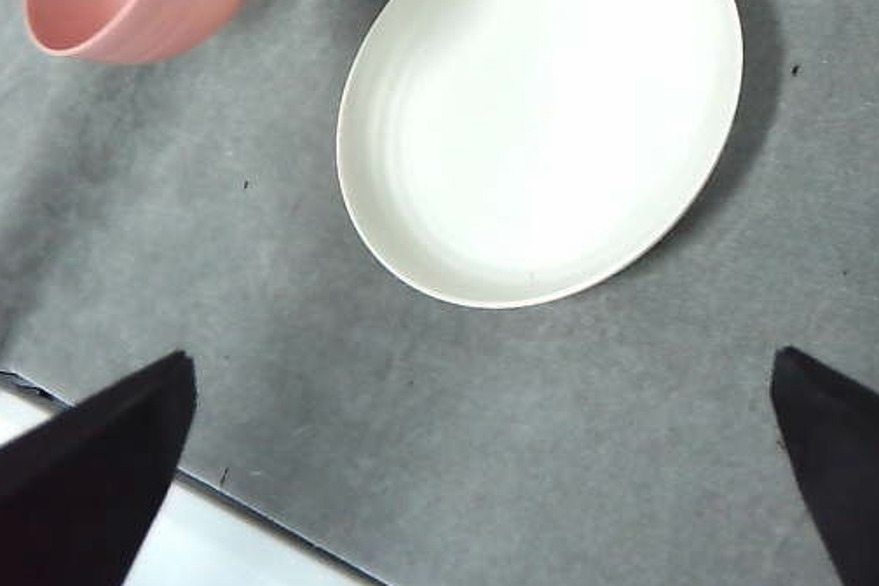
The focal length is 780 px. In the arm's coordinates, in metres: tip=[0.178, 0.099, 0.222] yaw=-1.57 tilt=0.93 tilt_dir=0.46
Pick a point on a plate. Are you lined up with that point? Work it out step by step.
Plate: pixel (541, 93)
Where the gripper would land if it went straight down: (771, 478)
Gap right in the picture ≈ -0.076 m
Gap up in the picture ≈ 0.172 m
Picture right, in the arm's axes = (cos(yaw), sin(yaw)) = (cos(-1.57), sin(-1.57)) = (0.001, -1.000)
Picture up, in the arm's axes = (-sin(yaw), cos(yaw)) = (1.000, 0.001)
Move = gap right × picture right + gap up × picture up = -0.076 × (0.001, -1.000) + 0.172 × (1.000, 0.001) = (0.172, 0.076) m
Goal = tip + move = (0.178, 0.099) + (0.172, 0.076) = (0.350, 0.175) m
Length of the move = √(0.172² + 0.076²) = 0.188 m
Lined up (within 0.02 m)? 0.188 ≥ 0.02, so no
